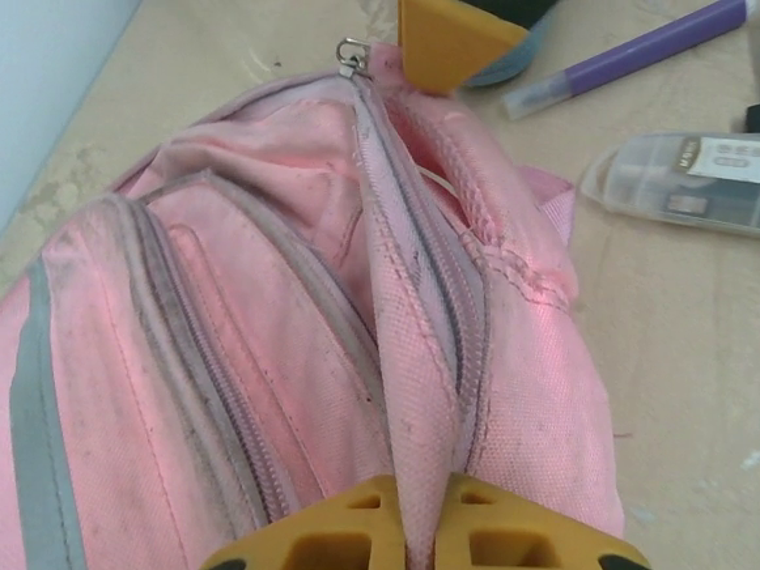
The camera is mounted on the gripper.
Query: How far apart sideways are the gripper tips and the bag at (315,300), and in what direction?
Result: 2.9cm left, more or less.
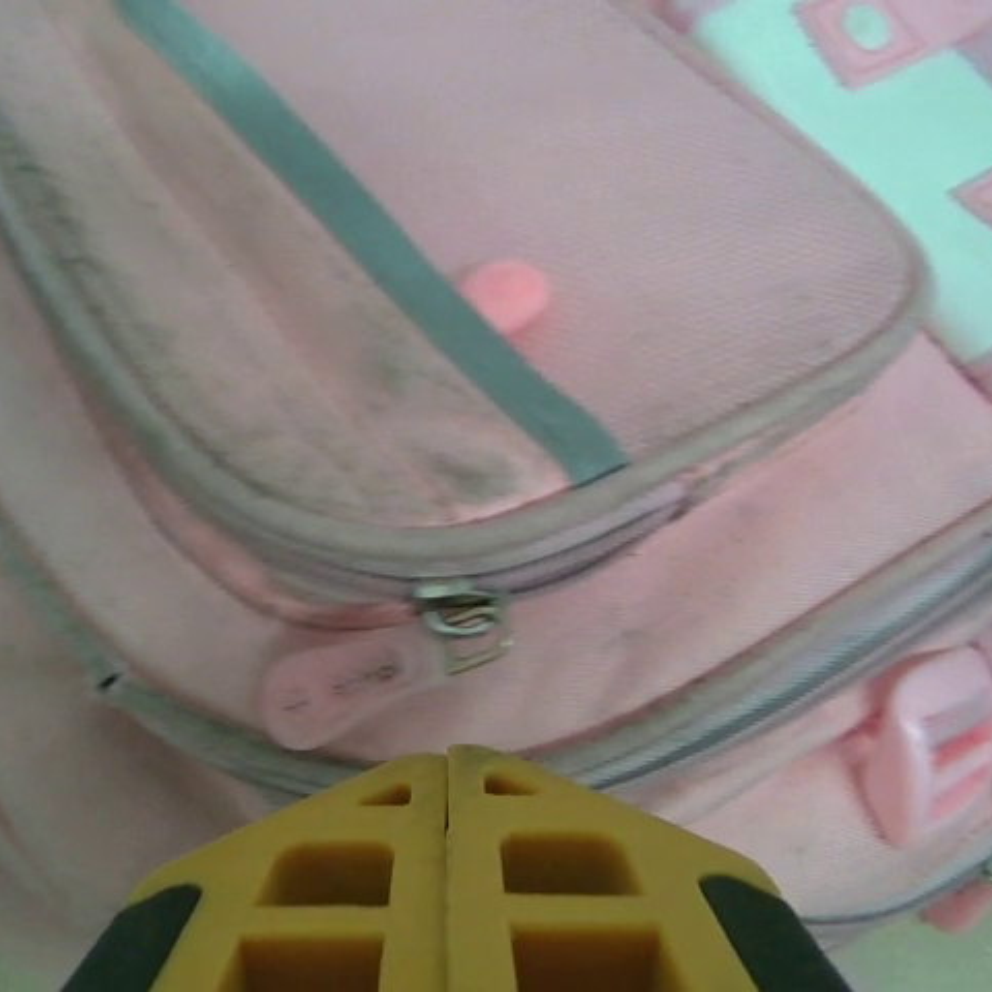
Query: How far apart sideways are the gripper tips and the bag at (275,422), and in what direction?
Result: 2.6cm left, more or less.
